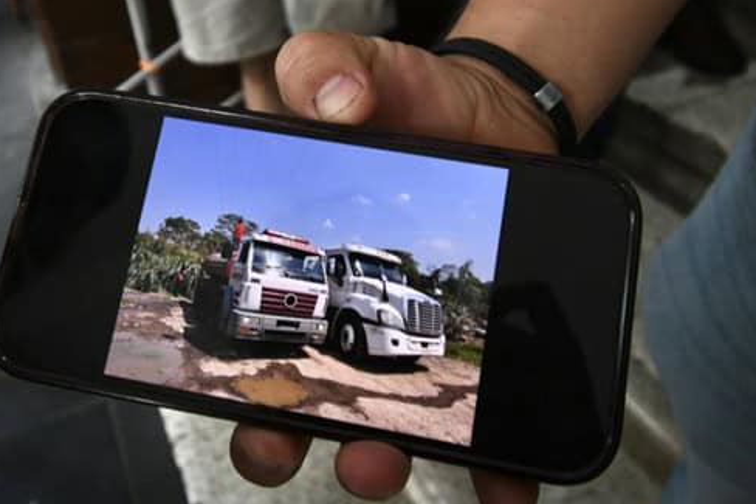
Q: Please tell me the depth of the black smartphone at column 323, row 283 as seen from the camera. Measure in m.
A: 0.159 m.
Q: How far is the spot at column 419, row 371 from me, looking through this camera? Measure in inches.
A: 6.2 in.
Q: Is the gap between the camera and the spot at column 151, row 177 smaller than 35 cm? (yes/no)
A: Yes.
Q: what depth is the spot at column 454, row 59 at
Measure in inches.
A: 7.8 in.
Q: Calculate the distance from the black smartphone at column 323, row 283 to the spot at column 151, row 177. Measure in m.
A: 0.048 m.
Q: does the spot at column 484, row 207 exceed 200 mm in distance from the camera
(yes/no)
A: No.
